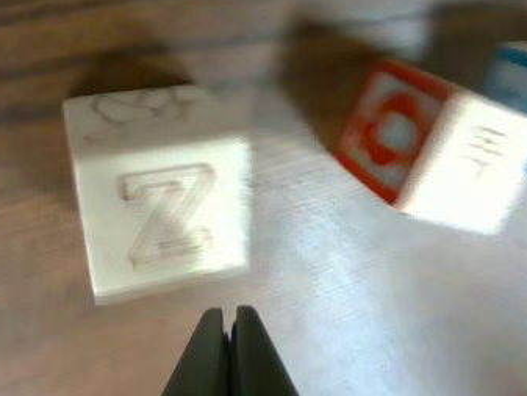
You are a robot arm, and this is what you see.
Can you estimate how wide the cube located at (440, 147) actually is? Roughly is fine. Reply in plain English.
Edge to edge, the cube located at (440, 147) spans 1 inch.
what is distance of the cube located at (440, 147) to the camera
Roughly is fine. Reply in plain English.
Along the camera's viewing axis, the cube located at (440, 147) is 4 inches out.
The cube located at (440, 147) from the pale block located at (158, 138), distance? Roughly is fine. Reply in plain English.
Taking depth into account, the cube located at (440, 147) and the pale block located at (158, 138) are 2 inches apart.
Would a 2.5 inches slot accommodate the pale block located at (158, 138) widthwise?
yes
